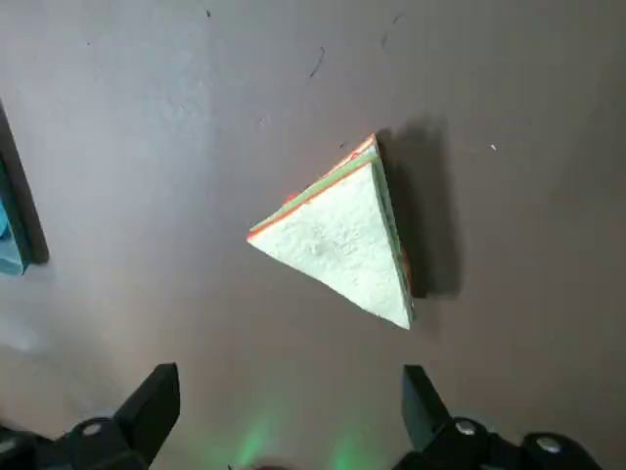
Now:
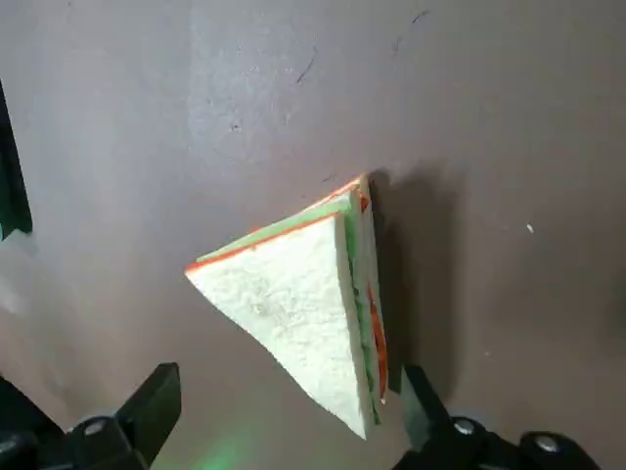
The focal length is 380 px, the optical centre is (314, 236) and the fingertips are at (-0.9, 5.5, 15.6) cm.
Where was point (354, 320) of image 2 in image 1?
[391, 238]
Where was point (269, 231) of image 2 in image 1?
[318, 186]
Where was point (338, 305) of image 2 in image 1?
[380, 227]
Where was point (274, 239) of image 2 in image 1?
[325, 190]
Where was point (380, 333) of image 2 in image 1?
[402, 250]
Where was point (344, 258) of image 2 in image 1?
[378, 193]
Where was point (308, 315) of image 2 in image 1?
[357, 242]
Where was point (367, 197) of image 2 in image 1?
[378, 150]
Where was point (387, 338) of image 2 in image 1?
[405, 256]
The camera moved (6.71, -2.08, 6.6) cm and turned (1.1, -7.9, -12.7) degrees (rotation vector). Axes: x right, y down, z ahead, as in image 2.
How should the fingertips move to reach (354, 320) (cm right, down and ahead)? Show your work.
Match in image 1: (391, 238)
Lens distortion: small
Corrected for the turn = (391, 238) rotated by (-1.1, 7.9, 12.7) degrees = (444, 269)
Parallax in x = 444 - 354 = 90 px
Pixels from centre = 444 - 314 = 130 px
Depth = (focal length × move right - pixels from centre × move ahead) / parallax = (380 × 6.71 - 130 × 6.6) / 90 = (2549.8 - 858) / 90 = 1691.8 / 90 = 18.8 cm
Right of the camera = (x - centre x) × depth / focal length = (354 - 314) × 18.8 / 380 = 2.0 cm
Down from the camera = (y - centre y) × depth / focal length = (320 - 236) × 18.8 / 380 = 4.2 cm
Offset = (right, down, depth) - fingertips = (2.0, 4.2, 18.8) - (-0.9, 5.5, 15.6) = (2.9, -1.3, 3.2) cm
Between the fingers? no
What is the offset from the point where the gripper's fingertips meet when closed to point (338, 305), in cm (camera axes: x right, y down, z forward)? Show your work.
Match in image 1: (380, 227)
Lens distortion: small
Corrected for the turn = (380, 227) rotated by (-1.1, 7.9, 12.7) degrees = (435, 255)
Parallax in x = 435 - 338 = 97 px
Pixels from centre = 435 - 314 = 121 px
Depth = (focal length × move right - pixels from centre × move ahead) / parallax = (380 × 6.71 - 121 × 6.6) / 97 = (2549.8 - 798.6) / 97 = 1751.2 / 97 = 18.1 cm
Right of the camera = (x - centre x) × depth / focal length = (338 - 314) × 18.1 / 380 = 1.1 cm
Down from the camera = (y - centre y) × depth / focal length = (305 - 236) × 18.1 / 380 = 3.3 cm
Offset = (right, down, depth) - fingertips = (1.1, 3.3, 18.1) - (-0.9, 5.5, 15.6) = (2.0, -2.2, 2.5) cm
Between the fingers? no
